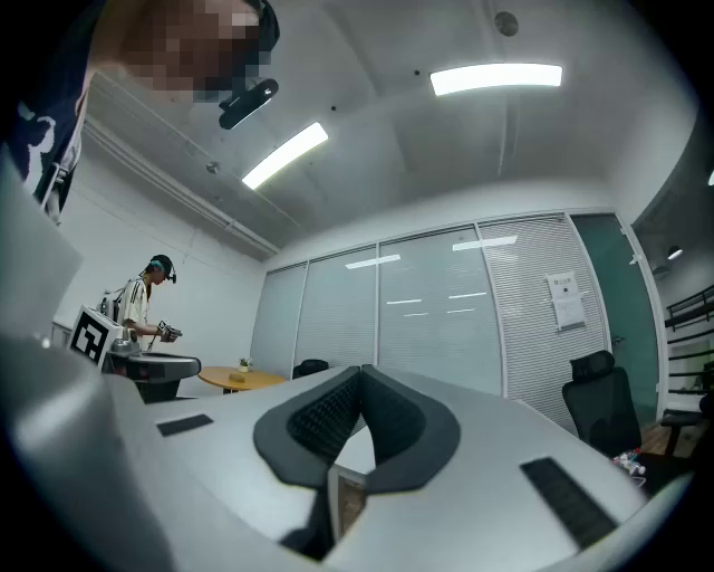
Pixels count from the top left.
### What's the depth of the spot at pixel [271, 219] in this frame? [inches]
119.5 inches

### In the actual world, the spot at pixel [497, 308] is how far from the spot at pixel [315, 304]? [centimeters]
195.0 centimeters

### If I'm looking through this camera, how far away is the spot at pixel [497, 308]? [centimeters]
117.3 centimeters

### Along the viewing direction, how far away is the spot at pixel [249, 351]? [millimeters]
2410 millimeters

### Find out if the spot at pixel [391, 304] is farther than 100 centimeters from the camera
yep

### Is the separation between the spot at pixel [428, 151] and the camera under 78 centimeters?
nope

